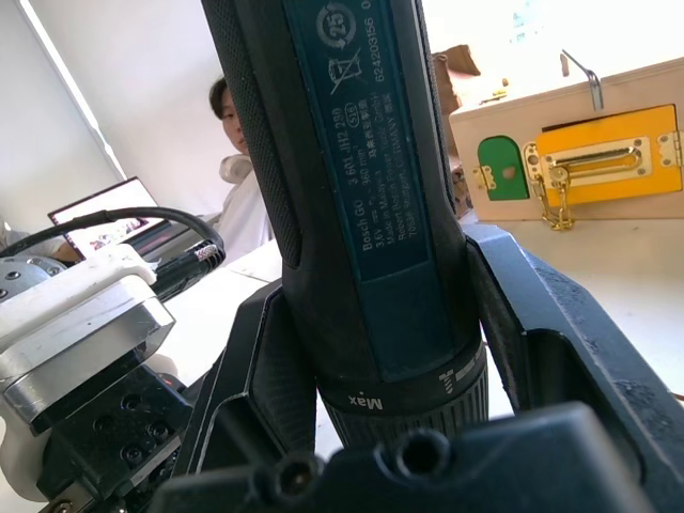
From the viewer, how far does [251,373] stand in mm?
65

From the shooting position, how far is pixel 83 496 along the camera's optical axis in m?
0.131

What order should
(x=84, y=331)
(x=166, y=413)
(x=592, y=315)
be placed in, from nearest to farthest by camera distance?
(x=592, y=315), (x=84, y=331), (x=166, y=413)

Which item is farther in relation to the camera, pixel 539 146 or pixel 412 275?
pixel 539 146

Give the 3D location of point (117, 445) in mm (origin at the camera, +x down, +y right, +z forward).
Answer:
(59, -69, 127)

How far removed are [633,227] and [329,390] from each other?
395 mm

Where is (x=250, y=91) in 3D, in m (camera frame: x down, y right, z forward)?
(-0.024, -0.013, 0.062)

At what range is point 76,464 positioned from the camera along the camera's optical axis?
12.4cm

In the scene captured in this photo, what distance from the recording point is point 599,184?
1.226 ft

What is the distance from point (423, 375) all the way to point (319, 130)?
47mm

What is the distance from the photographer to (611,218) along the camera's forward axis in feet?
1.289

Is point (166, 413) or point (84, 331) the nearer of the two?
point (84, 331)

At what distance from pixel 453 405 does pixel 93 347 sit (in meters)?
0.086

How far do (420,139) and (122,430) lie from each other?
12.6 cm

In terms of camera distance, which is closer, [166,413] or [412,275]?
[412,275]

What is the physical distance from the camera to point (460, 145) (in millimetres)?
458

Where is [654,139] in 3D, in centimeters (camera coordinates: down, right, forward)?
(-9.1, 25.4, 33.5)

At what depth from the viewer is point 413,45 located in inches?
2.41

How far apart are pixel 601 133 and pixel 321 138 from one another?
14.87 inches

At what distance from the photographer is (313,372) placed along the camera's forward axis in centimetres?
8.5

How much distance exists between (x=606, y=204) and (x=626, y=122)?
0.079 metres

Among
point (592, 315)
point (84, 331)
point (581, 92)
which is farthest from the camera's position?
point (581, 92)

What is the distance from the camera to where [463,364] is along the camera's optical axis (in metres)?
0.079
